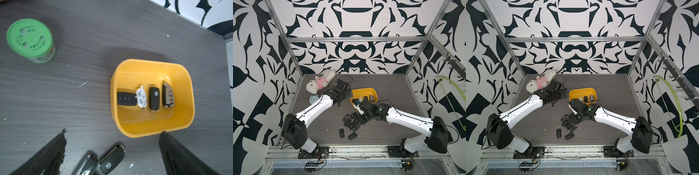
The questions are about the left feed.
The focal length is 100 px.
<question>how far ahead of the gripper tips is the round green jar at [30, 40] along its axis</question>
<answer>137 mm</answer>
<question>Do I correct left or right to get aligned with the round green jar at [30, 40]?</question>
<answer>left</answer>
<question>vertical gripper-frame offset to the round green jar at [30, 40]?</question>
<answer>69 mm up</answer>
